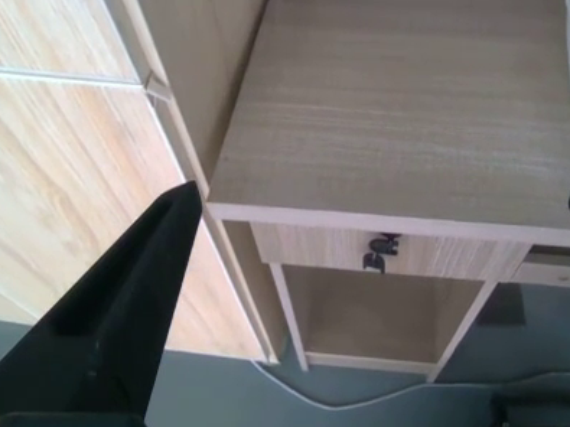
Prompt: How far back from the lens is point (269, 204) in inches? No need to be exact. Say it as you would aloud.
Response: Eighteen inches.

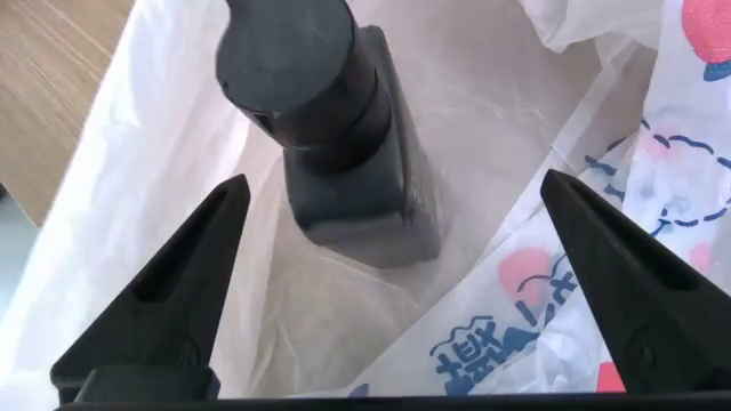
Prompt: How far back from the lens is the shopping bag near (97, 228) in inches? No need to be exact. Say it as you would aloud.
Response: Five inches.

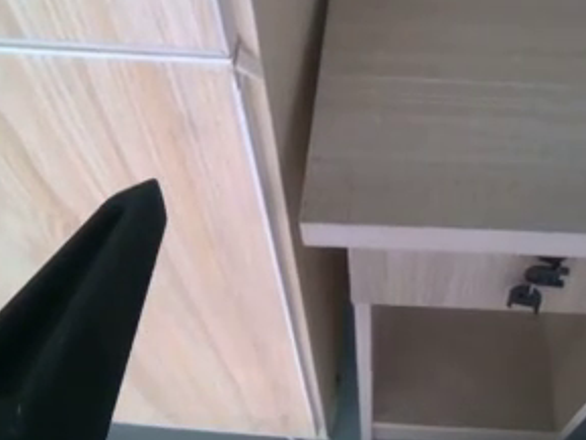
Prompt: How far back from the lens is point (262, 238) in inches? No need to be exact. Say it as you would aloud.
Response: Twenty-one inches.

